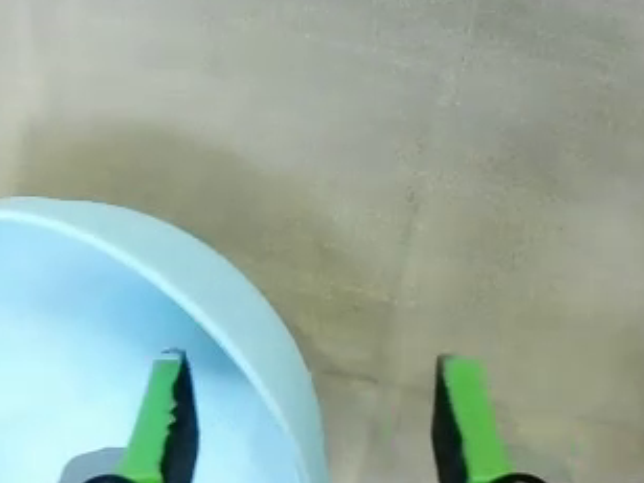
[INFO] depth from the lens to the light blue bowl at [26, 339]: 6.7 inches
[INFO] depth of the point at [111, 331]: 6.7 inches
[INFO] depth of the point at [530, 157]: 5.8 inches
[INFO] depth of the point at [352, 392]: 7.2 inches
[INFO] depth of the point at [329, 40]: 5.9 inches
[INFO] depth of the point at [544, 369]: 6.4 inches
